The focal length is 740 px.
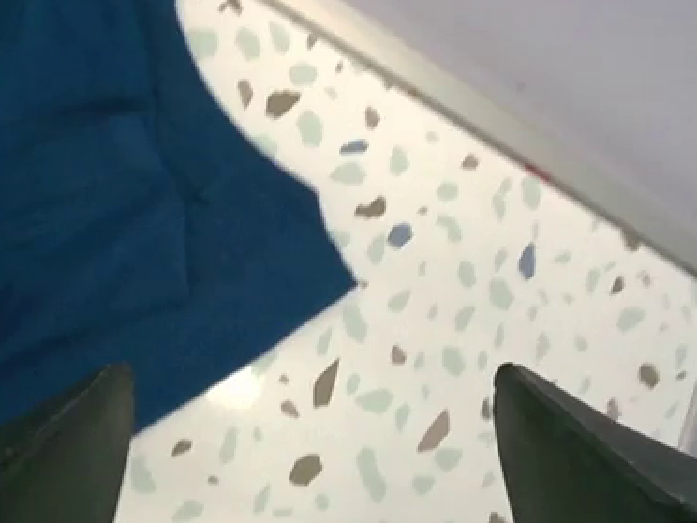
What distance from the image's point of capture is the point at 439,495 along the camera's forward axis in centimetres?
41.3

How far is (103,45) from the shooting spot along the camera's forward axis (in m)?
0.328

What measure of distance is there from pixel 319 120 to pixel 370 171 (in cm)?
3.9

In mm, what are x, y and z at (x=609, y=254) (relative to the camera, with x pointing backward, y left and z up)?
(-478, -167, 4)

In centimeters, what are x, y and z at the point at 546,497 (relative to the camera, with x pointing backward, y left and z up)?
(-11.9, -3.2, -3.8)

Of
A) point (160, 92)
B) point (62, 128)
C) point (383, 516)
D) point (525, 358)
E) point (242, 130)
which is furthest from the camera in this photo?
point (525, 358)

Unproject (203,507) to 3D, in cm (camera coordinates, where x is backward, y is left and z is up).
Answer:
(-35.2, 7.1, -12.0)

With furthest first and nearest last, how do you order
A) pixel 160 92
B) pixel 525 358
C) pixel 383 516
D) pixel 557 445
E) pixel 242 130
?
pixel 525 358 → pixel 383 516 → pixel 242 130 → pixel 160 92 → pixel 557 445

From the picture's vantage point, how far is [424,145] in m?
0.418

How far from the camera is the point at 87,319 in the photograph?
0.325 m

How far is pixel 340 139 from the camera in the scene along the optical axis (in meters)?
0.394

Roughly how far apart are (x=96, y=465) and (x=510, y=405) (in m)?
0.077

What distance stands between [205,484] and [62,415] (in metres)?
0.260

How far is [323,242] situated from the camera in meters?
0.385

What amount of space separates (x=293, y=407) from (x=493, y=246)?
153 mm

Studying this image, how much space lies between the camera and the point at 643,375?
0.487 m

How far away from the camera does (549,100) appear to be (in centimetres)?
42.7

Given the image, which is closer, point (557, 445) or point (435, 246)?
point (557, 445)

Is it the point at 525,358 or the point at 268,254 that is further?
the point at 525,358

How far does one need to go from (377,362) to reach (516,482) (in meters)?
0.263

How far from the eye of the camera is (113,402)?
0.429 ft

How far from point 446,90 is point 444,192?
0.193ft

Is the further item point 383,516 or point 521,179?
point 521,179
